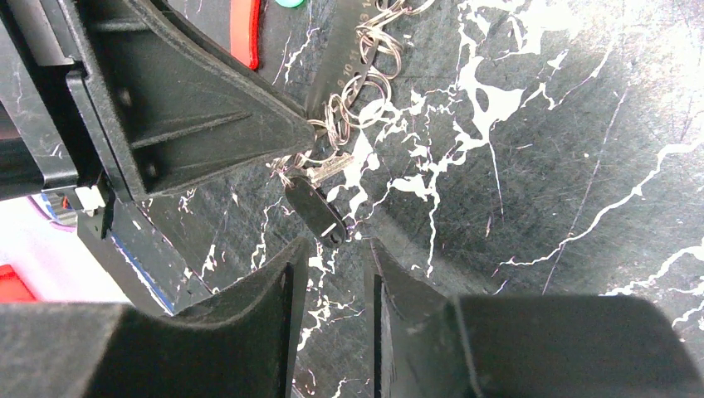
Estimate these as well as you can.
How far does the spot at (115, 80) lie from the point of view of this shot? No need to be exact. 12 cm
As seen in the photo, which lies farther from the camera: the spot at (224, 234) or the spot at (641, 75)? The spot at (224, 234)
Depth to the spot at (492, 36), please. No need to be exact. 14 cm
The spot at (629, 290) is less than 30 cm from camera, true? Yes
